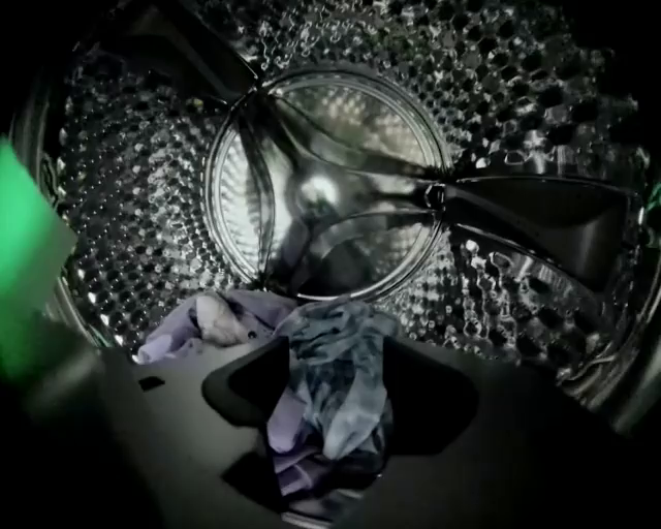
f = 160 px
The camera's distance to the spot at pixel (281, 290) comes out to 39.5 centimetres.
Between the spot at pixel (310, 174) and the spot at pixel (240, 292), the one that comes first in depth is the spot at pixel (240, 292).
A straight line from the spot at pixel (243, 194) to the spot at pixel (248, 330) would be 29.8 centimetres long.
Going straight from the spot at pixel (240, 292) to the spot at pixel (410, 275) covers 35.2 centimetres.
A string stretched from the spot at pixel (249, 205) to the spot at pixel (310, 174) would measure 15.8 centimetres.
